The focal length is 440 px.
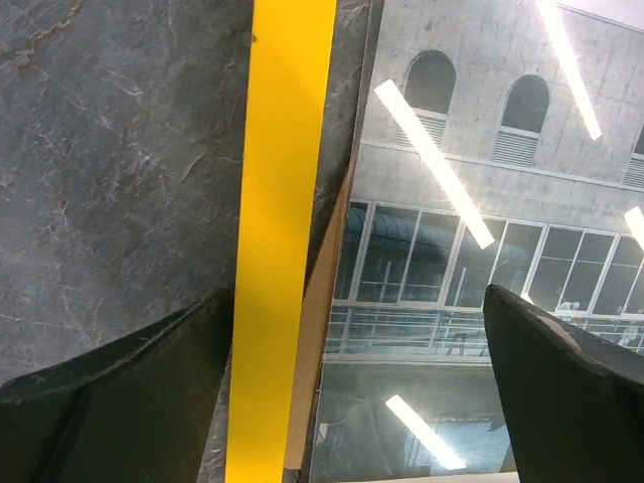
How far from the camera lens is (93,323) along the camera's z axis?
152 mm

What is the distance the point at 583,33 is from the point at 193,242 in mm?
149

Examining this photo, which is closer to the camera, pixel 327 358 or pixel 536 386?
pixel 536 386

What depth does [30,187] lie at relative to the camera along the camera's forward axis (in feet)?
0.442

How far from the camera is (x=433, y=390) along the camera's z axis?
0.178m

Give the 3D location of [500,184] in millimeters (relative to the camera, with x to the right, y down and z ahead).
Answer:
(65, -21, 152)

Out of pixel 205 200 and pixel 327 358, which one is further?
pixel 327 358

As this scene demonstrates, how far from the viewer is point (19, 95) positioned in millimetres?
126

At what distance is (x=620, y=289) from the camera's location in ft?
0.578

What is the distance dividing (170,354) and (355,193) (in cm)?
7.6

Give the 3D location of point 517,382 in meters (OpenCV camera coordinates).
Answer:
(0.052, 0.038, 0.111)

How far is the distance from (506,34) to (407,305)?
99 millimetres

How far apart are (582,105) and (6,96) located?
180 millimetres

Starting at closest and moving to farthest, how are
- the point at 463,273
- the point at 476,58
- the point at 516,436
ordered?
the point at 516,436
the point at 476,58
the point at 463,273

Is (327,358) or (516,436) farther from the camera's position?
(327,358)

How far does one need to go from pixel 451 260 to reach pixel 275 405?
3.18 inches

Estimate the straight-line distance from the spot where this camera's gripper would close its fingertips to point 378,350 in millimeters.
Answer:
31

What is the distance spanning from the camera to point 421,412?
181mm

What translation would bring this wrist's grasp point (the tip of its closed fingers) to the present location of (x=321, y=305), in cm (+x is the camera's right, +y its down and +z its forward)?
(-1.2, 0.4, 1.0)

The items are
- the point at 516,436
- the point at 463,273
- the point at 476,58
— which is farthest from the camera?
the point at 463,273

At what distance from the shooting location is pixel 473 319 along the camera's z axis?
16.9 centimetres

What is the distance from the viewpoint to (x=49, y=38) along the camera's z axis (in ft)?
0.403

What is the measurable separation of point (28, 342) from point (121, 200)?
0.058 m

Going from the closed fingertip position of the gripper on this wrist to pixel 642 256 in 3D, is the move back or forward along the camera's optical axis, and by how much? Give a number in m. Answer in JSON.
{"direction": "forward", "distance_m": 0.024}

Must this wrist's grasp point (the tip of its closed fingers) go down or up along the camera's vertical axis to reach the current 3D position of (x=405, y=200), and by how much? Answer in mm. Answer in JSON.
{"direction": "up", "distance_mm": 33}

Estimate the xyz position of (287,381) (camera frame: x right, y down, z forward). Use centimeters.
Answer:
(-1.1, 4.7, 14.6)

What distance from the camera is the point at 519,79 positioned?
14.1cm
